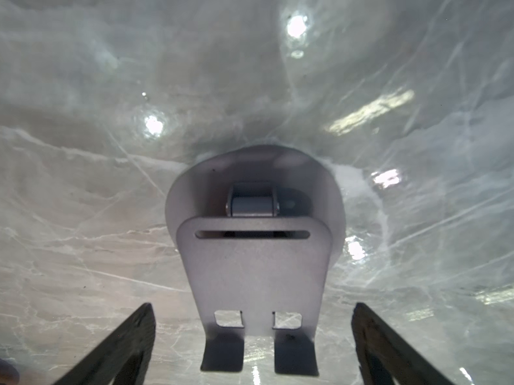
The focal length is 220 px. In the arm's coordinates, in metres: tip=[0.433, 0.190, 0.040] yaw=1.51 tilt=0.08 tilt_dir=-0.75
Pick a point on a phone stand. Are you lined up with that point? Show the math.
Phone stand: at (253, 270)
Spot straight below the gripper: (256, 296)
Error right in the image ≈ -0.002 m
Error up in the image ≈ 0.017 m
Image right, in the arm's axes = (cos(yaw), sin(yaw)) = (cos(1.51), sin(1.51)) = (0.061, 0.998)
Image up, in the arm's axes = (-sin(yaw), cos(yaw)) = (-0.998, 0.061)
Move = error right × image right + error up × image up = -0.002 × (0.061, 0.998) + 0.017 × (-0.998, 0.061) = (-0.017, -0.001) m
New position = tip + move = (0.433, 0.190) + (-0.017, -0.001) = (0.416, 0.189) m
Distance to move = √((-0.017)² + (-0.001)²) = 0.017 m
Lined up (within 0.02 m)? 0.017 < 0.02, so yes
